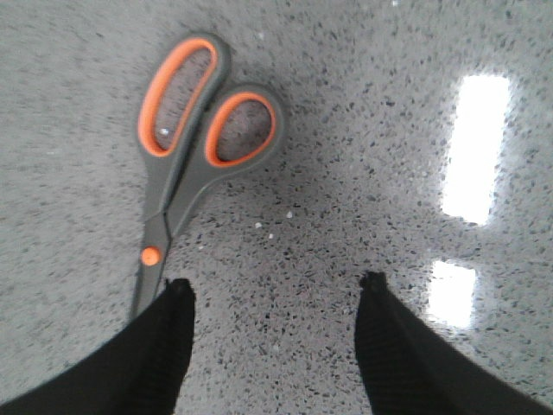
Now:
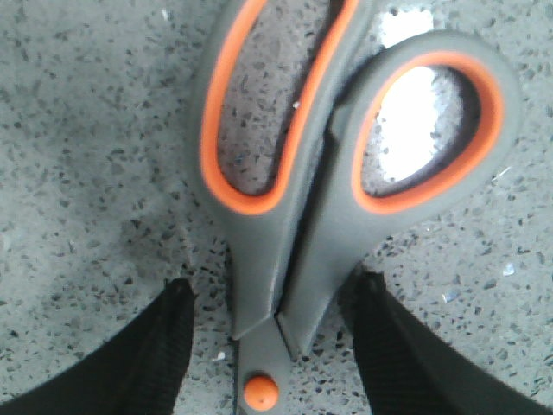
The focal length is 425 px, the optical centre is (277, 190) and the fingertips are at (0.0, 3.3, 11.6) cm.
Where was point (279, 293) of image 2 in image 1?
[167, 201]
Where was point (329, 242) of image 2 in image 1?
[193, 177]
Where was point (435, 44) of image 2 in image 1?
[251, 89]
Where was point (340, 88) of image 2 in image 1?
[208, 102]
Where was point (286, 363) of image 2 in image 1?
[165, 240]
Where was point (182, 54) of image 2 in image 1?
[146, 76]
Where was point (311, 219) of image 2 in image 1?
[186, 164]
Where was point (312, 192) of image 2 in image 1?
[189, 151]
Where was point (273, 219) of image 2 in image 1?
[167, 160]
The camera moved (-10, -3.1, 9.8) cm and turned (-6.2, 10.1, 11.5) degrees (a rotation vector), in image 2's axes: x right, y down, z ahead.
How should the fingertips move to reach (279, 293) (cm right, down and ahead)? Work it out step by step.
Same point in image 1: (167, 201)
Lens distortion: small
Corrected for the turn = (167, 201) rotated by (6.2, -10.1, -11.5) degrees = (83, 185)
Parallax in x = 83 - 279 = -196 px
Pixels from centre = 83 - 277 = -194 px
Depth = (focal length × move right - pixels from centre × move ahead) / parallax = (425 × (-10) - (-194) × 9.8) / (-196) = (-4250 - (-1901.2)) / (-196) = -2348.8 / (-196) = 12.0 cm
Right of the camera = (x - centre x) × depth / focal length = (279 - 277) × 12.0 / 425 = 0.1 cm
Down from the camera = (y - centre y) × depth / focal length = (293 - 190) × 12.0 / 425 = 2.9 cm
Offset = (right, down, depth) - fingertips = (0.1, 2.9, 12.0) - (0.0, 3.3, 11.6) = (0.1, -0.4, 0.4) cm
If I closed now, would that point be between the fingertips? yes
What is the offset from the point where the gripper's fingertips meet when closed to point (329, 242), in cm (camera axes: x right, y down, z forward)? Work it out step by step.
Same point in image 1: (193, 177)
Lens distortion: small
Corrected for the turn = (193, 177) rotated by (6.2, -10.1, -11.5) degrees = (105, 155)
Parallax in x = 105 - 329 = -224 px
Pixels from centre = 105 - 277 = -172 px
Depth = (focal length × move right - pixels from centre × move ahead) / parallax = (425 × (-10) - (-172) × 9.8) / (-224) = (-4250 - (-1685.6)) / (-224) = -2564.4 / (-224) = 11.4 cm
Right of the camera = (x - centre x) × depth / focal length = (329 - 277) × 11.4 / 425 = 1.4 cm
Down from the camera = (y - centre y) × depth / focal length = (242 - 190) × 11.4 / 425 = 1.4 cm
Offset = (right, down, depth) - fingertips = (1.4, 1.4, 11.4) - (0.0, 3.3, 11.6) = (1.4, -1.9, -0.2) cm
If I closed now, would that point be between the fingertips? no
